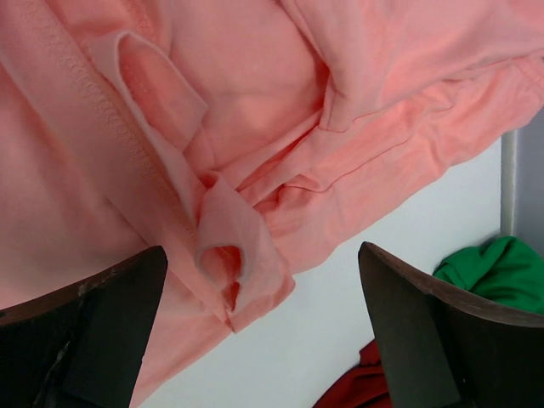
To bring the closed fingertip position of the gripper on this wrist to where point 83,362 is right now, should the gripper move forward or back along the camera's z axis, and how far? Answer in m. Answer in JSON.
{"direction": "back", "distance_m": 0.065}

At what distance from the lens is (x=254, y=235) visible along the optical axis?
16.2 cm

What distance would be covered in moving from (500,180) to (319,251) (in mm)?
234

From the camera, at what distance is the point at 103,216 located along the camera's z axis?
150mm

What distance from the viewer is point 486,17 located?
0.657 feet

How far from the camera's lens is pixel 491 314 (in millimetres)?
70

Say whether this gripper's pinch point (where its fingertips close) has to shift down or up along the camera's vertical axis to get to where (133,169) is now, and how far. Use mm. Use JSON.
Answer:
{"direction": "up", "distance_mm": 35}

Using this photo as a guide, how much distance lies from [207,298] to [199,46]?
0.128m

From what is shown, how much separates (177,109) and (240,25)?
4.9cm

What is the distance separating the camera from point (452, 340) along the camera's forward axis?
0.235 ft

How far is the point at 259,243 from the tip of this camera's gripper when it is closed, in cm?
1.9

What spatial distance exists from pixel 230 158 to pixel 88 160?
6.9 cm

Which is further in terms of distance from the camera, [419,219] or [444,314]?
[419,219]

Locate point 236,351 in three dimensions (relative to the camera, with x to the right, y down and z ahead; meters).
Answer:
(-0.029, 0.115, 0.267)

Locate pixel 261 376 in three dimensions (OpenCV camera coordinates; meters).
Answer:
(-0.011, 0.151, 0.296)

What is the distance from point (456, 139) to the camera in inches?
10.34

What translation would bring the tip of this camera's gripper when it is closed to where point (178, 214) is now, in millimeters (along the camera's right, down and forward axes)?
(-39, -15, 7)

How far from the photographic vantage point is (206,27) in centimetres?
14.6

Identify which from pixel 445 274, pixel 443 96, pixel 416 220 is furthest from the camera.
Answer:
pixel 445 274

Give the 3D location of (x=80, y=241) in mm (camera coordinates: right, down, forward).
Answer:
(-85, 16, 147)

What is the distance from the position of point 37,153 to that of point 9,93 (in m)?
0.023

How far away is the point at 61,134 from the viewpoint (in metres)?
0.127

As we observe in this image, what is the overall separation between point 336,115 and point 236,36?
6.0 cm

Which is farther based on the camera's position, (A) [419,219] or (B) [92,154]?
(A) [419,219]

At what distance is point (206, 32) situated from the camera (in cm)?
14.7

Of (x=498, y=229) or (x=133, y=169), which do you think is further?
(x=498, y=229)

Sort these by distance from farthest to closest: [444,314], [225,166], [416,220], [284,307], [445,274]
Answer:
[445,274]
[416,220]
[284,307]
[225,166]
[444,314]
